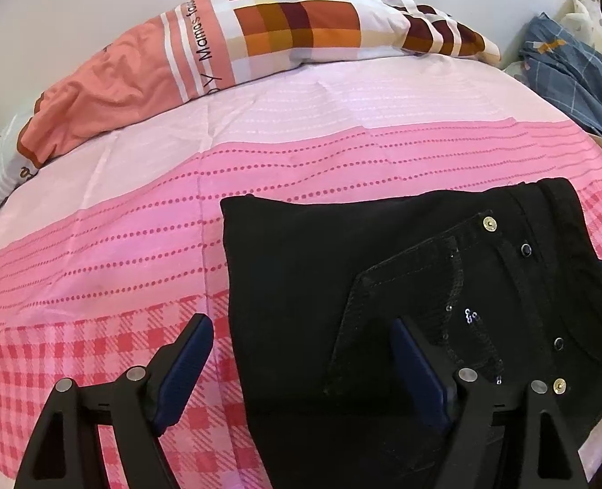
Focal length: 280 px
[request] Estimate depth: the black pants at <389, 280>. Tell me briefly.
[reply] Approximately 127 mm.
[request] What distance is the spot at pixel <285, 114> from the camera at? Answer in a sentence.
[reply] It's roughly 267 mm from the lens.
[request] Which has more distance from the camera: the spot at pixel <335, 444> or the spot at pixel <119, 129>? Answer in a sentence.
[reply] The spot at pixel <119, 129> is more distant.
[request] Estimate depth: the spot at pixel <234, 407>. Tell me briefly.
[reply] Estimated at 128 mm.
